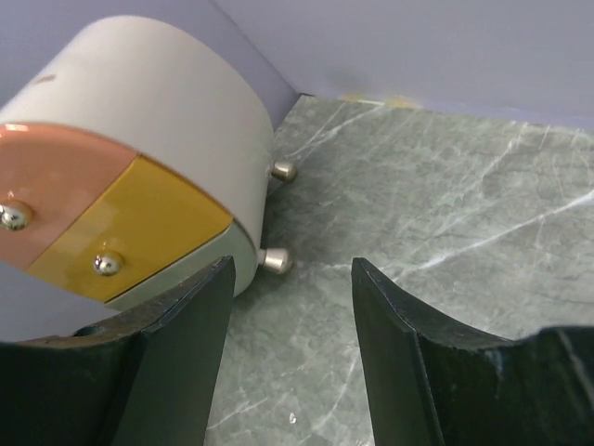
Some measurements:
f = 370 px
- my fingertips and the yellow drawer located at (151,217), less than 240 mm apart?
a. Yes b. No
- a
